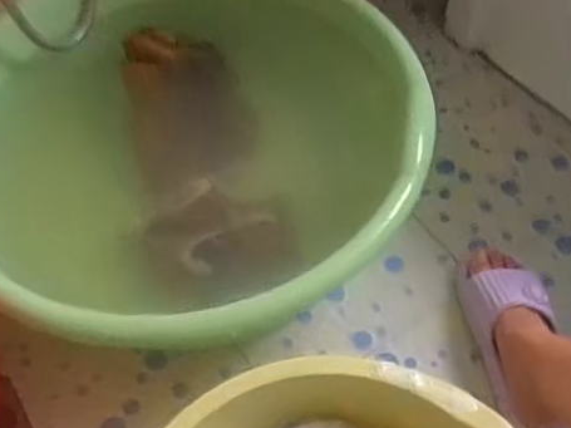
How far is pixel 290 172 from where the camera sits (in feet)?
3.002

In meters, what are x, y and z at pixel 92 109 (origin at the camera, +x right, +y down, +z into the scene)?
(-0.250, -0.135, 0.948)

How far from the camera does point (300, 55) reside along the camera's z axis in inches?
36.48

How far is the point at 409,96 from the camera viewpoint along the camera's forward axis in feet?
2.738

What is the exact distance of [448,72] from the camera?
1084 mm

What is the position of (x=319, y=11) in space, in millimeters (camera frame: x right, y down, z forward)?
(43, -256, 918)

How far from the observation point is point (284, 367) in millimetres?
675

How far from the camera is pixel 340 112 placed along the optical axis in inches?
35.24

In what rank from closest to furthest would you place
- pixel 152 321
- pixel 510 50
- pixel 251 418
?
pixel 152 321, pixel 251 418, pixel 510 50

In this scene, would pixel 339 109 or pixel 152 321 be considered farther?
pixel 339 109

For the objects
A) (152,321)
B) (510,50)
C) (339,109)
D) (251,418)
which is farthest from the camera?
(510,50)

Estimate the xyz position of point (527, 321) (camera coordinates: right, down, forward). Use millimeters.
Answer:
(263, 117, 768)

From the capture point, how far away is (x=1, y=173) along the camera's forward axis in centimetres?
87.1

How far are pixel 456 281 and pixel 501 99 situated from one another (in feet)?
1.020

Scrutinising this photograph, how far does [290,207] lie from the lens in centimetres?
89.2

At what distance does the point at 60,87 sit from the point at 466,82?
1.881ft

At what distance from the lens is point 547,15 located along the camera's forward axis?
1027 millimetres

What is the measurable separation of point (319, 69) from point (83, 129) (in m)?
0.312

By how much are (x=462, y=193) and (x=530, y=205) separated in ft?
0.338

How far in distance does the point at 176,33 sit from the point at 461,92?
1.394 ft

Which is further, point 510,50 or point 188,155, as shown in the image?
point 510,50

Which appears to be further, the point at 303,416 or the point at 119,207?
the point at 119,207

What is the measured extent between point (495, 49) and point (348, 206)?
0.454m
